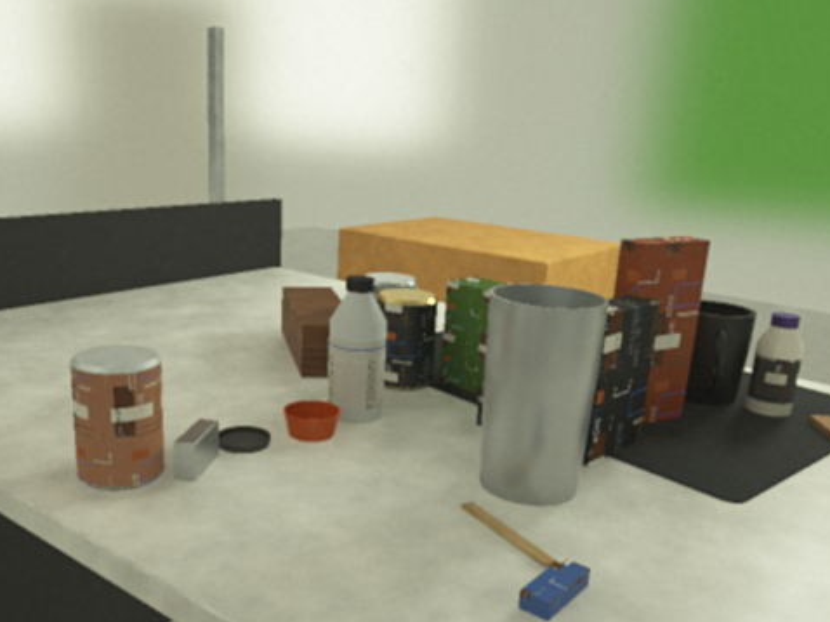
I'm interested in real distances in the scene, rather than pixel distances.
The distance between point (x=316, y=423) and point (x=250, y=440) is 7 cm.
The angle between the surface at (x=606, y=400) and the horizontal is 90°.
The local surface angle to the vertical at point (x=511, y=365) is 2°.
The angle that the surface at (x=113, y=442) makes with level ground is 90°.
